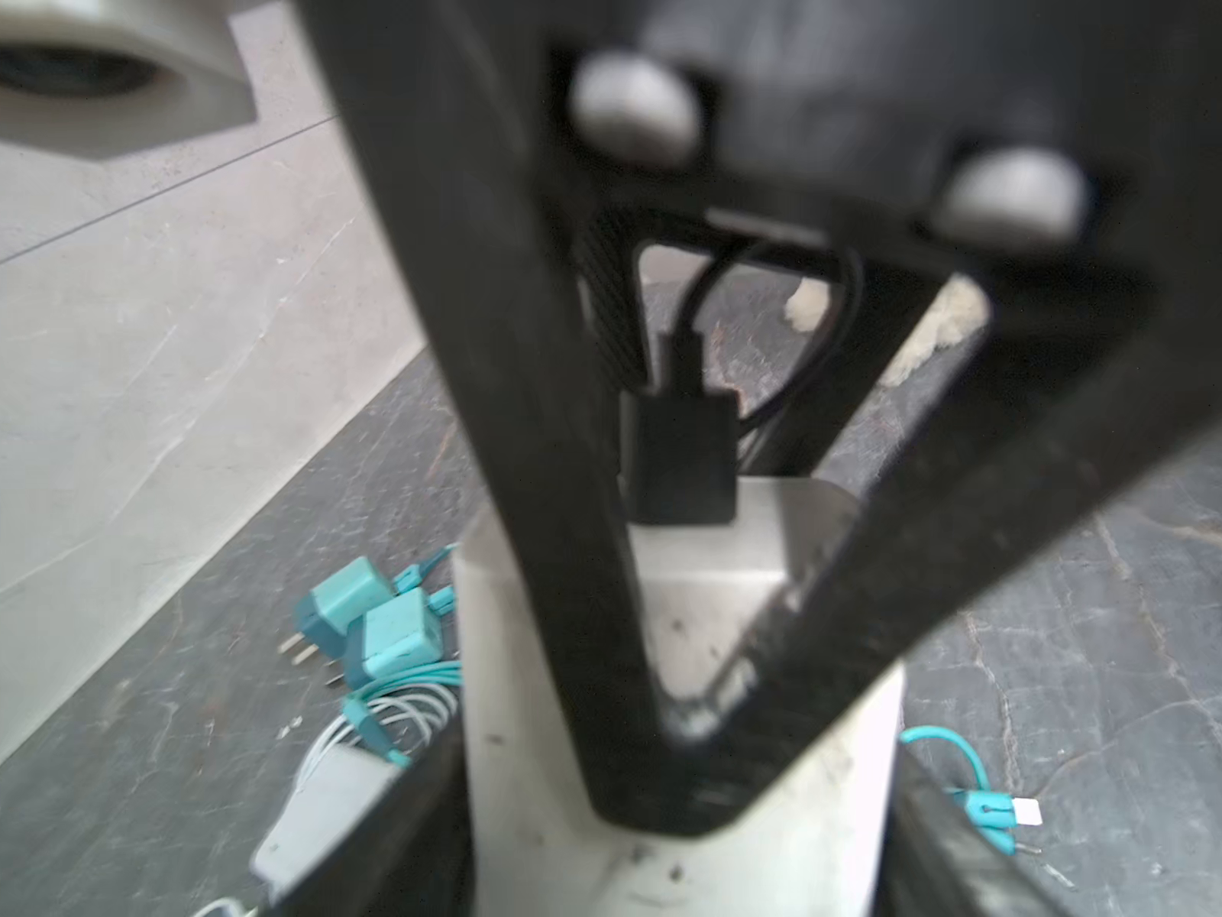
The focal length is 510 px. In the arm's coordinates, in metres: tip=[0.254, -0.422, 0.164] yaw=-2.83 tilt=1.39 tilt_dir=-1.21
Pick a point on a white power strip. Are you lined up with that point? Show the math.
White power strip: pixel (352, 775)
Spot straight below the gripper: below the image
Gap right in the image ≈ -0.175 m
Gap up in the image ≈ 0.054 m
Image right, in the arm's axes = (cos(yaw), sin(yaw)) = (cos(-2.83), sin(-2.83)) = (-0.952, -0.307)
Image up, in the arm's axes = (-sin(yaw), cos(yaw)) = (0.307, -0.952)
Move = gap right × image right + gap up × image up = -0.175 × (-0.952, -0.307) + 0.054 × (0.307, -0.952) = (0.183, 0.002) m
Goal = tip + move = (0.254, -0.422) + (0.183, 0.002) = (0.437, -0.420) m
Length of the move = √(0.183² + 0.002²) = 0.183 m
Lined up (within 0.02 m)? 0.183 ≥ 0.02, so no
